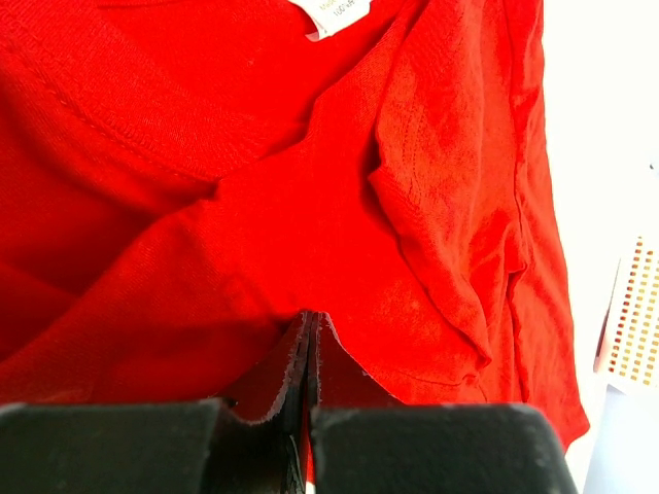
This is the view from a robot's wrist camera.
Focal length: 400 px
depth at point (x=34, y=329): 0.092 metres
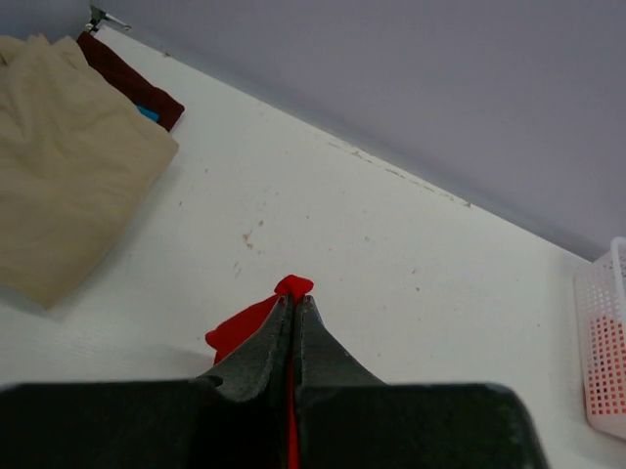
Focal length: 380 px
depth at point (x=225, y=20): 0.524 metres
